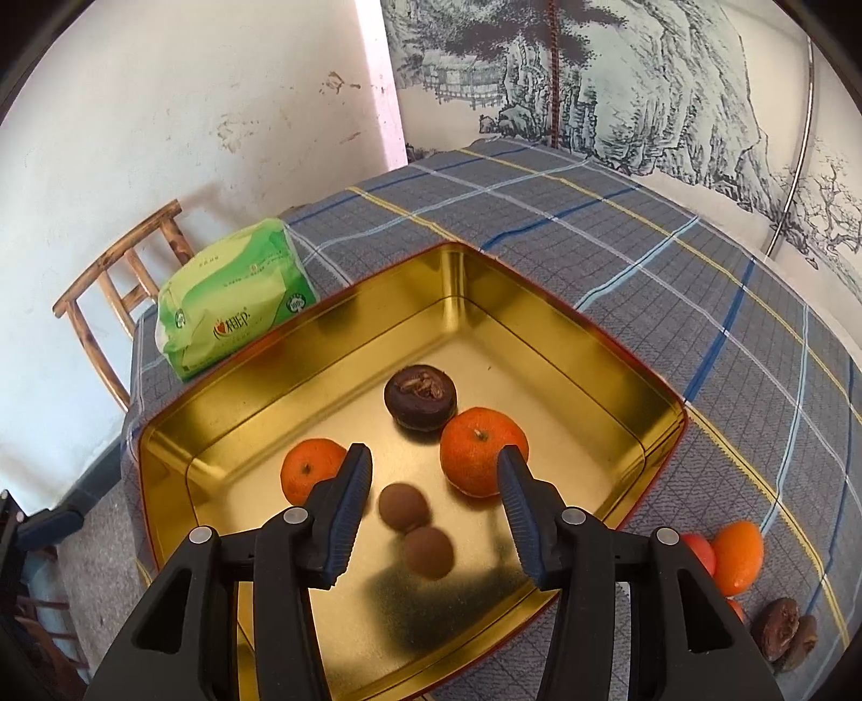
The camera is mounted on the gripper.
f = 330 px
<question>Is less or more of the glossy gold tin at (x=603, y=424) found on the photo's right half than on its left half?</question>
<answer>more</answer>
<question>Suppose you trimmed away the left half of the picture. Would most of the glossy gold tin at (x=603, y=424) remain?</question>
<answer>yes</answer>
